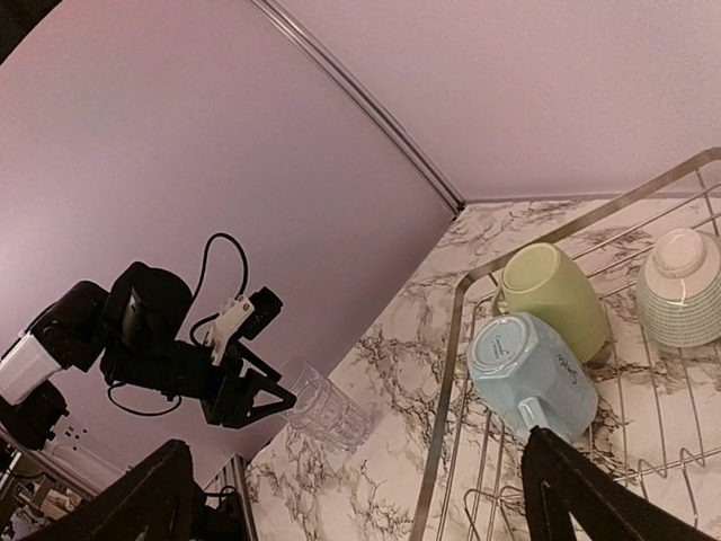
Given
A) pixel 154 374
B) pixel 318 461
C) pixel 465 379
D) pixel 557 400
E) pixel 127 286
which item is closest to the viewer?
pixel 557 400

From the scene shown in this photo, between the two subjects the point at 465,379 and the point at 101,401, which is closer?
the point at 465,379

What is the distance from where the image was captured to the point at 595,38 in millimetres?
309

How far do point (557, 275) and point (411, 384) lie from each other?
0.294 meters

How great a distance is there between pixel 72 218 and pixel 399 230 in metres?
0.653

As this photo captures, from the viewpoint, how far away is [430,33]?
486 mm

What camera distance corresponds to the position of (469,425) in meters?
0.391

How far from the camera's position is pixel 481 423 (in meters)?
0.381

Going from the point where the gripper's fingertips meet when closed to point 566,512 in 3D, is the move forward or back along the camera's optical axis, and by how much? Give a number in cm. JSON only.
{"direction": "back", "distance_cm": 1.9}

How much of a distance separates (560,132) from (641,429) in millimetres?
395

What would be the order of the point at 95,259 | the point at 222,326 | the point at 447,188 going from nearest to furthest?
the point at 222,326 < the point at 95,259 < the point at 447,188

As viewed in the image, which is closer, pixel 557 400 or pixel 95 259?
pixel 557 400

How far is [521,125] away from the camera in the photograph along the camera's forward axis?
51.5 cm

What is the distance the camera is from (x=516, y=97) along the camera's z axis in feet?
1.562

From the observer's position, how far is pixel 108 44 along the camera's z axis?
0.567 m

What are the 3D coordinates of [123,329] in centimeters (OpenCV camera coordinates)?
(-20.6, 5.6, 30.7)

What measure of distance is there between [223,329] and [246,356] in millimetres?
70

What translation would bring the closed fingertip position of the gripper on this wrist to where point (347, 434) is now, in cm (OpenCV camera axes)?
(-0.6, 17.4, 40.1)

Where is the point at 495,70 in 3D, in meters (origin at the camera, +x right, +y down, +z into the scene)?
(0.198, -0.271, 0.463)

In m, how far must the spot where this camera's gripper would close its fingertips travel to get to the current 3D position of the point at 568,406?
0.223

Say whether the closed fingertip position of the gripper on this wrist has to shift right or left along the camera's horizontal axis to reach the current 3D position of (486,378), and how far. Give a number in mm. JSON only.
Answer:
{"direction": "right", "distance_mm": 92}

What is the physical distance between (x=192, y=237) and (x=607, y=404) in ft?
2.205

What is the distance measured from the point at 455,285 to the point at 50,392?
0.642m

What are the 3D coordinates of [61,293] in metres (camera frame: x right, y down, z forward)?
(-0.542, 0.048, 0.586)

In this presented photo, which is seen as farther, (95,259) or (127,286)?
(95,259)

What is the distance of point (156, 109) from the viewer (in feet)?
2.035

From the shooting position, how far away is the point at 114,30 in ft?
1.858
